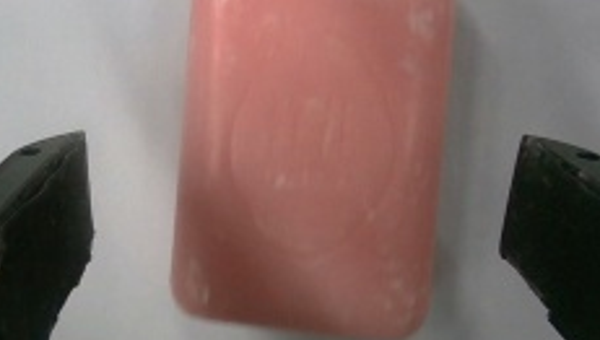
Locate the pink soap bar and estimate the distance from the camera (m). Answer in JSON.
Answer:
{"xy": [310, 141], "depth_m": 0.112}

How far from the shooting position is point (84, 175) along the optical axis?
0.305ft

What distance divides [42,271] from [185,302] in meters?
0.044

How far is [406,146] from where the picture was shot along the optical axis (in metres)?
0.113

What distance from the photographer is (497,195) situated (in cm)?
14.6

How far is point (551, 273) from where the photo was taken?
9.1 centimetres

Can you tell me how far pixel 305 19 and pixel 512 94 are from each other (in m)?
0.062

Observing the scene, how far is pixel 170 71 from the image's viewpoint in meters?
0.140

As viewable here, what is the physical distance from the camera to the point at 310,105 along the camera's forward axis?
11.2cm

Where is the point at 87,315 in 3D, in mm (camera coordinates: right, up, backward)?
(-56, -38, -145)

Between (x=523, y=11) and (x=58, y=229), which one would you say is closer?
(x=58, y=229)

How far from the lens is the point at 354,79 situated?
11.1 centimetres

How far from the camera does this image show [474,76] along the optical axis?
0.143m

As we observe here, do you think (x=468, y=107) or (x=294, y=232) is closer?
(x=294, y=232)

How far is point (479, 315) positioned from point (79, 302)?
0.102m

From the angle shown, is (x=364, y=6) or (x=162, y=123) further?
(x=162, y=123)

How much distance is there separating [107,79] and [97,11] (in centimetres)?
1.7

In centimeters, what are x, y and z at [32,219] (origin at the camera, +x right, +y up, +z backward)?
(-3.6, -0.7, -7.3)
